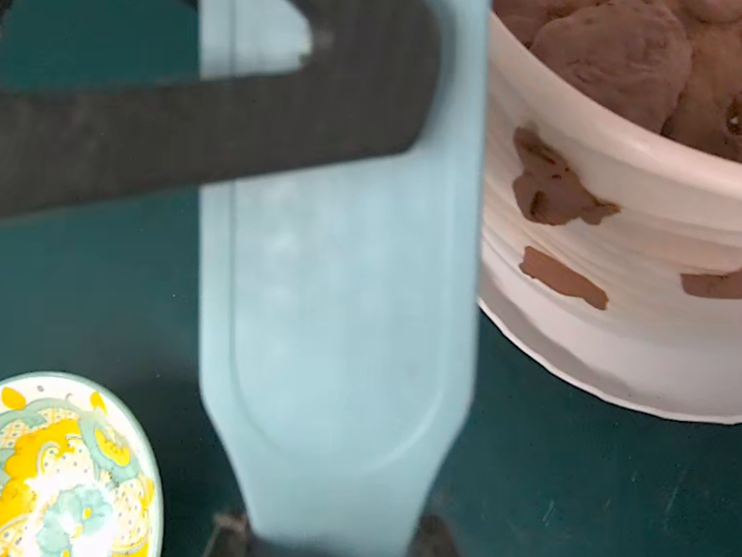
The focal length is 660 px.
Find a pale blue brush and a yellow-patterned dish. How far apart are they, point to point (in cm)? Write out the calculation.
Pale blue brush: pixel (340, 251), depth ≈ 7.5 cm
Yellow-patterned dish: pixel (18, 542), depth ≈ 29.9 cm
Offset in the image plane ≈ 19.8 cm
Depth offset = 29.9 − 7.5 = 22.4 cm
Distance = √(offset in the image plane² + depth offset²) = √(19.8² + 22.4²) = 29.9 cm
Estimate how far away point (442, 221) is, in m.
0.07
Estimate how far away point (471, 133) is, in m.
0.07
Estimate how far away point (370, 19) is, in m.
0.07
